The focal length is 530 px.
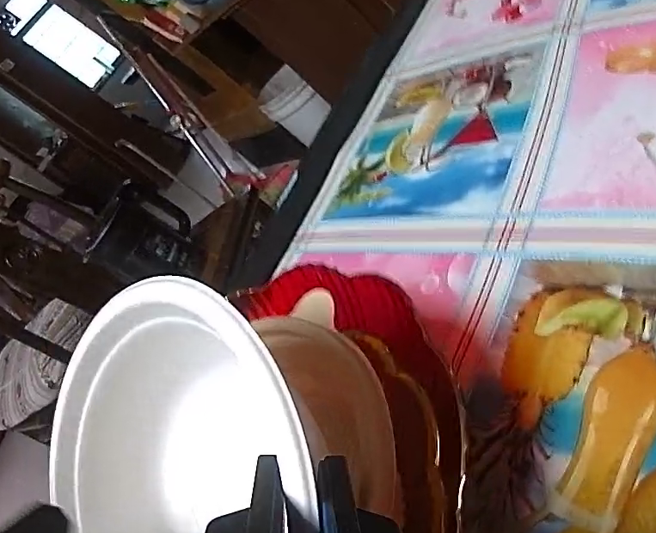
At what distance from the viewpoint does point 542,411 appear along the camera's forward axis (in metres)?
0.154

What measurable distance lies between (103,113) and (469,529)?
3.868 m

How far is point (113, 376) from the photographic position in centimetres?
17.2

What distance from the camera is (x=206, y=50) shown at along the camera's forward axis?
1.960m

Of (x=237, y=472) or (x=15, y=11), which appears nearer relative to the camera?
(x=237, y=472)

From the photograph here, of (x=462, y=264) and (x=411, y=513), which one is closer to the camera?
(x=411, y=513)

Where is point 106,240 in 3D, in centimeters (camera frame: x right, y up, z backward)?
(-44.2, 6.2, -100.2)

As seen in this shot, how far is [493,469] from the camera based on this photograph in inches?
6.03

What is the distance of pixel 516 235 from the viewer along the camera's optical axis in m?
0.204

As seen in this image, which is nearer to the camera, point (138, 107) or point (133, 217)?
point (133, 217)

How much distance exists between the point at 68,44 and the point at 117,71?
0.546 m

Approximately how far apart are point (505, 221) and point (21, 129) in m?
4.894

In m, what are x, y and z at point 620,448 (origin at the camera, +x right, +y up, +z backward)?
(0.084, -0.048, -0.128)

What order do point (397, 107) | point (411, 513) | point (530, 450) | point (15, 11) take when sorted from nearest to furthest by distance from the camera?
point (411, 513) < point (530, 450) < point (397, 107) < point (15, 11)

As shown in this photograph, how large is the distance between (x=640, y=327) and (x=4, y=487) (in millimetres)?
3927

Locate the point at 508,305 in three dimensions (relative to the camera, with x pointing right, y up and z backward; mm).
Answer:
(67, -13, -188)

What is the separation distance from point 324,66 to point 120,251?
38.82 inches

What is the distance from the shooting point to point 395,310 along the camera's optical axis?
6.22 inches

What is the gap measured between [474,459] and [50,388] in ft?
4.730

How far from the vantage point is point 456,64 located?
0.317 metres

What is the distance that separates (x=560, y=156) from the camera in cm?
21.1

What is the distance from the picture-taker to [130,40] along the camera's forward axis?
197.1 cm

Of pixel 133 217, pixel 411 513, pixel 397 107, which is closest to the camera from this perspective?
pixel 411 513
